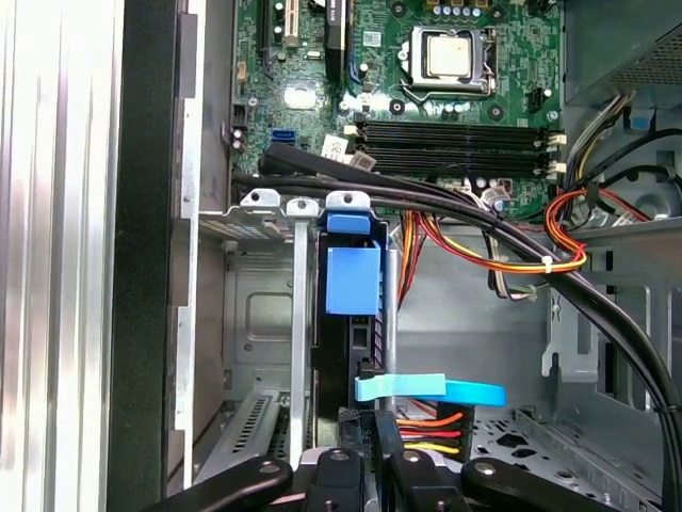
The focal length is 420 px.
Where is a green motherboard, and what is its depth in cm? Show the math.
Pixel: (288, 93)
Edge pixels: (234, 85), (559, 85)
Span in pixels = 559 - 234 = 325 px
Real span ≈ 24.5 cm
Distance = focal length * real span / span in pixels = 420 * 24.5 / 325 = 31.7 cm
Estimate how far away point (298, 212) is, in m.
0.163
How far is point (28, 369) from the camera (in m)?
0.312
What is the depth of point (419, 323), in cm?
32.3
